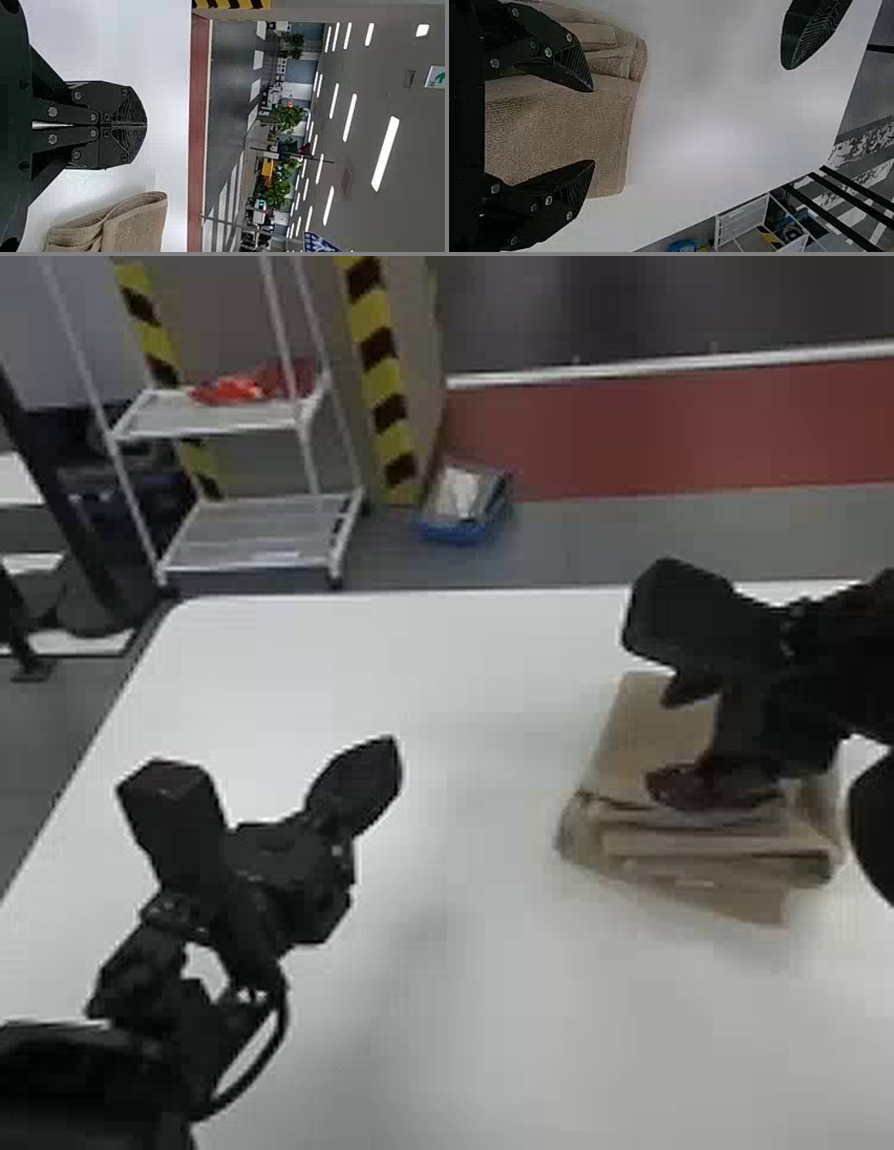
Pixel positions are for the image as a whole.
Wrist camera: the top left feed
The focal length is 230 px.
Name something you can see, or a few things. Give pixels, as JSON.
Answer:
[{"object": "towel", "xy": [133, 225]}]

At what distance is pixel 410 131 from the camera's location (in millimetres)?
3050

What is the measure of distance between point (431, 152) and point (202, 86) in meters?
2.81

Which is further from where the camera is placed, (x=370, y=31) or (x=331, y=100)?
(x=331, y=100)

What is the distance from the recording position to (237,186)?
643.3 centimetres

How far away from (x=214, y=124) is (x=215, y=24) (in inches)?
59.92

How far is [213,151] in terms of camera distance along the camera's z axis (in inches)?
153.42

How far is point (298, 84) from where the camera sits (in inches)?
519.28

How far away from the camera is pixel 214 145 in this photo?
3933 mm

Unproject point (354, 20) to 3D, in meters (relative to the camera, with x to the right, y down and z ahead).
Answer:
(1.244, -0.989, 2.128)

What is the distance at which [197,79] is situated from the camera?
112.73 inches

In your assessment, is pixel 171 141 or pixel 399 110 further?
pixel 399 110

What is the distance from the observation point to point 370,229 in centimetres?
381.3

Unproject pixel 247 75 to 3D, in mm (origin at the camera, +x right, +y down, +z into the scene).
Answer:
(614, -1251, 5699)

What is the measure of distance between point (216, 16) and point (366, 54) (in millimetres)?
4602

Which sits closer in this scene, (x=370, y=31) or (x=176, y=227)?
(x=176, y=227)

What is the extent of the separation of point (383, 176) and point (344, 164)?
232.6cm

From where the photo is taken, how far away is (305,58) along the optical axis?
12.87 meters
